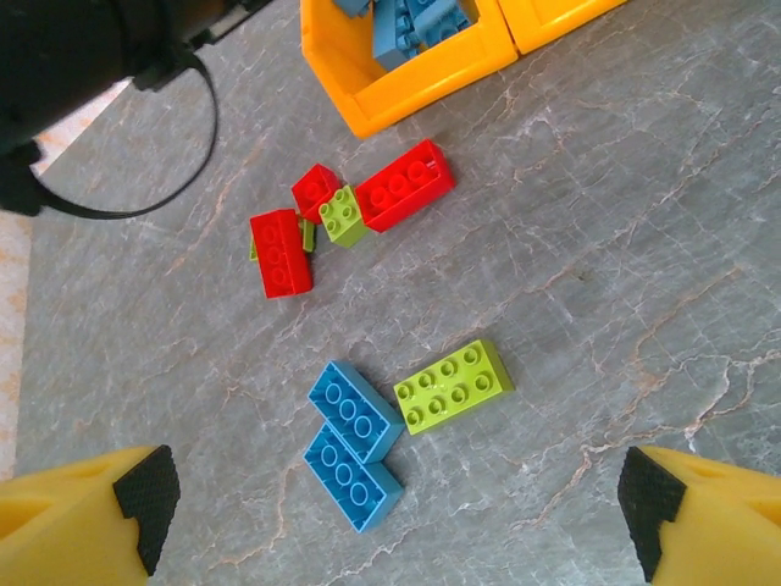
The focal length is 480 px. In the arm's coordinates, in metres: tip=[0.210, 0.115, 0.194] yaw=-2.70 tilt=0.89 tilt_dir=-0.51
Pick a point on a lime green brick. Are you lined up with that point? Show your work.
Lime green brick: at (467, 377)
Where the gripper would land if lowered vertically: (610, 428)
Error right in the picture ≈ -0.068 m
Error up in the picture ≈ 0.025 m
Picture right, in the arm's axes = (cos(yaw), sin(yaw)) = (cos(-2.70), sin(-2.70)) = (-0.904, -0.427)
Picture up, in the arm's axes = (-sin(yaw), cos(yaw)) = (0.427, -0.904)
Move = error right * picture right + error up * picture up = -0.068 * (-0.904, -0.427) + 0.025 * (0.427, -0.904) = (0.072, 0.006) m
New position = tip + move = (0.210, 0.115) + (0.072, 0.006) = (0.282, 0.121) m
Length of the move = sqrt(0.072^2 + 0.006^2) = 0.072 m
Lined up (within 0.02 m)? 0.072 >= 0.02, so no
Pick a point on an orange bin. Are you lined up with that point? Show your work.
Orange bin: at (372, 98)
Where the gripper would land if lowered vertically: (610, 428)
Error right in the picture ≈ -0.118 m
Error up in the picture ≈ 0.209 m
Picture right, in the arm's axes = (cos(yaw), sin(yaw)) = (cos(-2.70), sin(-2.70)) = (-0.904, -0.427)
Picture up, in the arm's axes = (-sin(yaw), cos(yaw)) = (0.427, -0.904)
Move = error right * picture right + error up * picture up = -0.118 * (-0.904, -0.427) + 0.209 * (0.427, -0.904) = (0.196, -0.139) m
New position = tip + move = (0.210, 0.115) + (0.196, -0.139) = (0.406, -0.024) m
Length of the move = sqrt(0.196^2 + (-0.139)^2) = 0.240 m
Lined up (within 0.02 m)? 0.240 >= 0.02, so no
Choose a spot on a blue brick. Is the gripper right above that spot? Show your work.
Blue brick: at (367, 424)
Where the gripper would land if lowered vertically: (610, 428)
Error right in the picture ≈ -0.141 m
Error up in the picture ≈ -0.002 m
Picture right, in the arm's axes = (cos(yaw), sin(yaw)) = (cos(-2.70), sin(-2.70)) = (-0.904, -0.427)
Picture up, in the arm's axes = (-sin(yaw), cos(yaw)) = (0.427, -0.904)
Move = error right * picture right + error up * picture up = -0.141 * (-0.904, -0.427) + (-0.002) * (0.427, -0.904) = (0.127, 0.062) m
New position = tip + move = (0.210, 0.115) + (0.127, 0.062) = (0.337, 0.177) m
Length of the move = sqrt(0.127^2 + 0.062^2) = 0.141 m
Lined up (within 0.02 m)? 0.141 >= 0.02, so no
